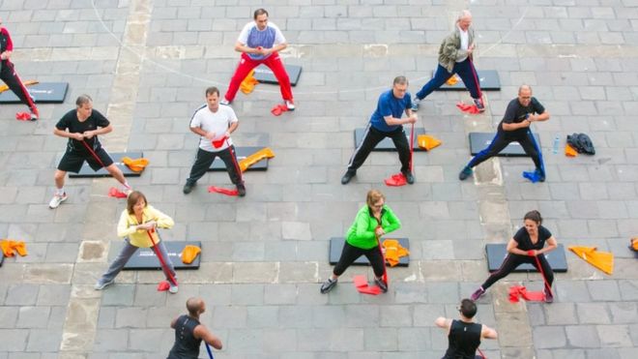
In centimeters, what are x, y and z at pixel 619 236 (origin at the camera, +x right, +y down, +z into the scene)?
(392, 75, 1011)

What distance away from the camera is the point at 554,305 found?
9.38m

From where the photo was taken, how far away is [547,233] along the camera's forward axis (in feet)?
27.7

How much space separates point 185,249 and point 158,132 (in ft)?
7.75

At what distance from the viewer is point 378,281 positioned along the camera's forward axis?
31.1 ft

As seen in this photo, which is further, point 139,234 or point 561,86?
point 561,86

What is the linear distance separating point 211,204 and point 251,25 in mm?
2563

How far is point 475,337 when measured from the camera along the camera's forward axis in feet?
25.0

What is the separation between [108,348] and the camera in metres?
9.02

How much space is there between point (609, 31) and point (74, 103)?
8.78 m

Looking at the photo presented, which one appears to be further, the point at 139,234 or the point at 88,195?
the point at 88,195

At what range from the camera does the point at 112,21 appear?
1323cm

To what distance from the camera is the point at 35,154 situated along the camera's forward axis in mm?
11164

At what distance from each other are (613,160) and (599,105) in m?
1.14

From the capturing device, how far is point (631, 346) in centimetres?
898

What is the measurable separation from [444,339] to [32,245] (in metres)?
5.38

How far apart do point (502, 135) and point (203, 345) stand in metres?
4.64

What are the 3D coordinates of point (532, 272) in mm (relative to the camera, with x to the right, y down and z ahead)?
(2673, 1164, 9703)

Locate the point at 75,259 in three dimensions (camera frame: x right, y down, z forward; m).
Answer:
(-3.11, 1.03, 9.90)

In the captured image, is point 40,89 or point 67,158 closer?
point 67,158

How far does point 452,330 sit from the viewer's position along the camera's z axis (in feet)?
25.2
